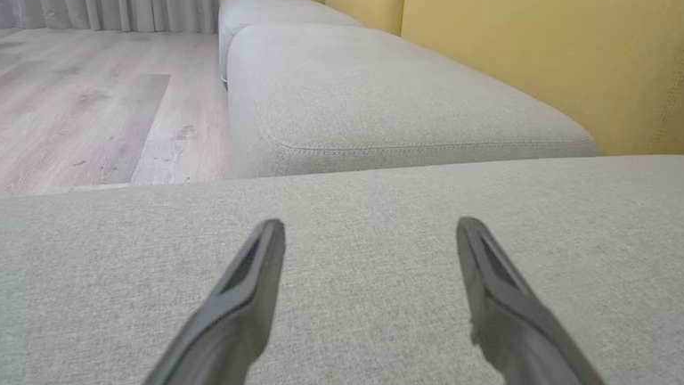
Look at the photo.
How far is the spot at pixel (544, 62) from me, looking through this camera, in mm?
The camera is 845 millimetres from the spot at pixel (544, 62).
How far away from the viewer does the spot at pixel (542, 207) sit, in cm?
Estimated at 32.4 centimetres.
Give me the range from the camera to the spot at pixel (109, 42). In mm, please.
It's 2781 millimetres away.
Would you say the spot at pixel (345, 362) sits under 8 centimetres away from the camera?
no
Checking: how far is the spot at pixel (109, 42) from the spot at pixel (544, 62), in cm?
I'd say 276.5 centimetres.
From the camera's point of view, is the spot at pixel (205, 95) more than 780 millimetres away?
yes
